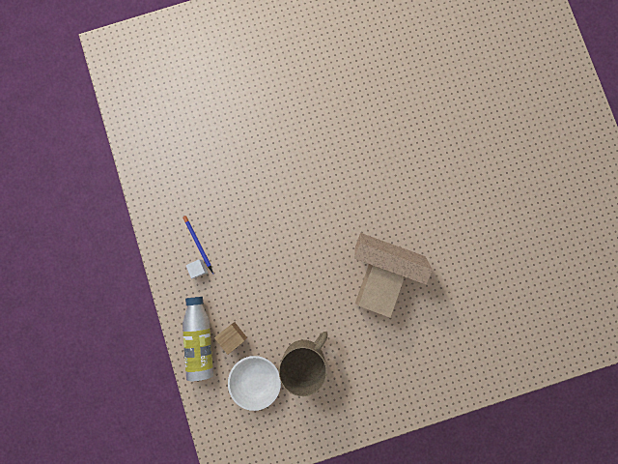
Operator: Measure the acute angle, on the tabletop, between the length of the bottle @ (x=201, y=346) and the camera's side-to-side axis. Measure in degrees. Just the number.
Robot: 84
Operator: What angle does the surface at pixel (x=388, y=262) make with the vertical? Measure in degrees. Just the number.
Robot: 71
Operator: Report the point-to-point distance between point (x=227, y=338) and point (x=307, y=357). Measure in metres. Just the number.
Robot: 0.15
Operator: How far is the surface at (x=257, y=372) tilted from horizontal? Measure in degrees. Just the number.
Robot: 0
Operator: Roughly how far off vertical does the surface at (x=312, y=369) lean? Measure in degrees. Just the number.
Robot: 90
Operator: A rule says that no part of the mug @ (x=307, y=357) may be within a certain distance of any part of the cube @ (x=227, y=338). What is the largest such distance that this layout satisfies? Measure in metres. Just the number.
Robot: 0.07
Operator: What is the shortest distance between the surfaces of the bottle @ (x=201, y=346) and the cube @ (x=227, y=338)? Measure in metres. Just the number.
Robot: 0.01
